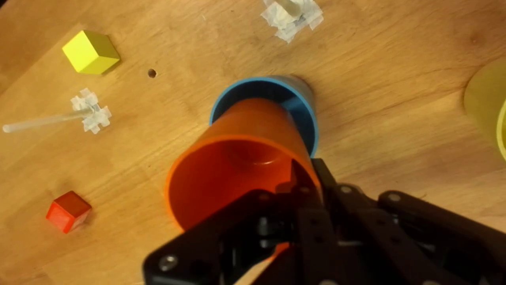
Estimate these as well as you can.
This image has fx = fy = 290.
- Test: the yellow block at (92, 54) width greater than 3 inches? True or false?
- false
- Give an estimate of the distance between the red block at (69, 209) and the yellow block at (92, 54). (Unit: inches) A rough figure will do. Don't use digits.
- eight inches
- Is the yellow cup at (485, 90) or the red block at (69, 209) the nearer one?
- the yellow cup
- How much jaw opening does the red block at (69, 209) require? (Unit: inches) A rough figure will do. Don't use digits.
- two inches
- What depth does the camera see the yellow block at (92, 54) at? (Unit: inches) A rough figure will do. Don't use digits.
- eleven inches
